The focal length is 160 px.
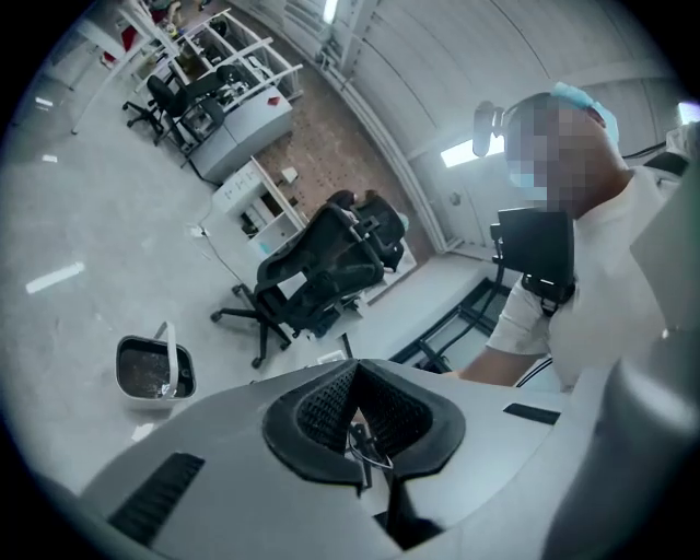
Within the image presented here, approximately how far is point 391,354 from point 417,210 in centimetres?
248.1

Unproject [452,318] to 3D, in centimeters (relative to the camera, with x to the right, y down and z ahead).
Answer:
(149.4, 60.6, 221.9)

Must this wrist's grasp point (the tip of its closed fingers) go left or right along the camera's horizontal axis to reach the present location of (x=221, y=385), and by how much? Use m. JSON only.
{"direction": "left", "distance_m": 0.649}

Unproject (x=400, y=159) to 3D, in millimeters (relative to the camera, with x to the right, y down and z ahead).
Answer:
(730, -1793, 2116)

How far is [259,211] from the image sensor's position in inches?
85.29

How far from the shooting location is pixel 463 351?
177.7cm

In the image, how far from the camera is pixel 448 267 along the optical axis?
8.765ft

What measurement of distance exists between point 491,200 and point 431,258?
1.664 metres

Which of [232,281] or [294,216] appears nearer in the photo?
[232,281]

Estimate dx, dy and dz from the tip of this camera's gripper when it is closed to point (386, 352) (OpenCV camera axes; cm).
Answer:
(49.0, 102.5, 213.9)

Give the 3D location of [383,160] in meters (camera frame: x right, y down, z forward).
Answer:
(0.529, -2.010, 2.437)

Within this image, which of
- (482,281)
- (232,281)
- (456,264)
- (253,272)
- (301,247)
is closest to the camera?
(301,247)

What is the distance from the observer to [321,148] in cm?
218.9

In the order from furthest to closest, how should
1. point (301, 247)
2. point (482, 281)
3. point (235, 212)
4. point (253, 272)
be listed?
1. point (482, 281)
2. point (235, 212)
3. point (253, 272)
4. point (301, 247)

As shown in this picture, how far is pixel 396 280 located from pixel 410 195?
1595 mm

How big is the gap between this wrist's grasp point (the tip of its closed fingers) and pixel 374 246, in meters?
0.775

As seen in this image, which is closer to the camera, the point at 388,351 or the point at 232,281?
the point at 232,281

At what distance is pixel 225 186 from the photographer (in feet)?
5.329

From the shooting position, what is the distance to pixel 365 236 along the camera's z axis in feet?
2.623

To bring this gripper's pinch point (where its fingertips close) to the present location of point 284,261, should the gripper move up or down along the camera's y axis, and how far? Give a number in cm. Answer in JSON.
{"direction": "up", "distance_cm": 15.1}

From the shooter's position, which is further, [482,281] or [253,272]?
[482,281]

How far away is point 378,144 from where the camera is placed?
226.3cm

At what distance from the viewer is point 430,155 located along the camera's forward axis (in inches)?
77.90

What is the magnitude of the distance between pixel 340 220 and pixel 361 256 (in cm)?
21.5

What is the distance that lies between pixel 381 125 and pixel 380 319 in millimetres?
3081

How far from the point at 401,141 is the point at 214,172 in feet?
9.237

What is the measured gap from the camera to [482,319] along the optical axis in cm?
179.9
